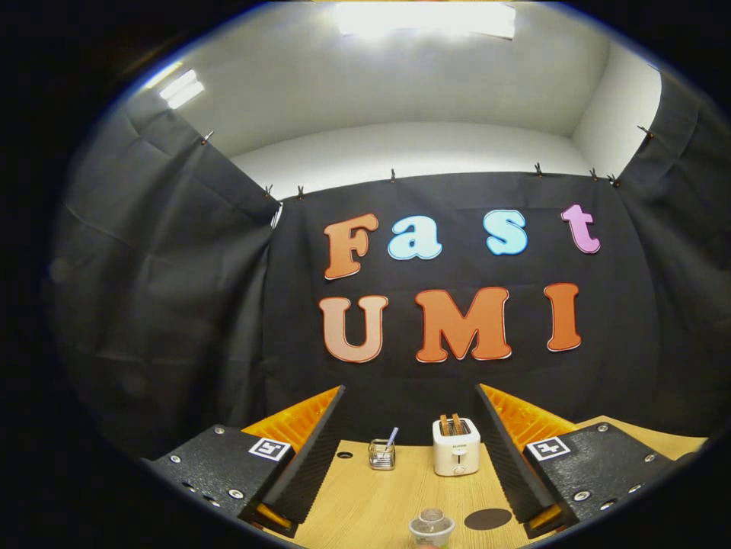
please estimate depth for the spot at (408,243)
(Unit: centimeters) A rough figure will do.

100 cm.

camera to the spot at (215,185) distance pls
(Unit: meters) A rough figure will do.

0.93 m.

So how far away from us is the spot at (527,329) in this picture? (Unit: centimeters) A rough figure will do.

72 cm.

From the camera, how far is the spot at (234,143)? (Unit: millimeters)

2189 mm.

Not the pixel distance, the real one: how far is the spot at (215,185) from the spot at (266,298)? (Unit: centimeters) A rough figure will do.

65 cm.

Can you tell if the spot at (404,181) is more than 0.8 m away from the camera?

Yes.

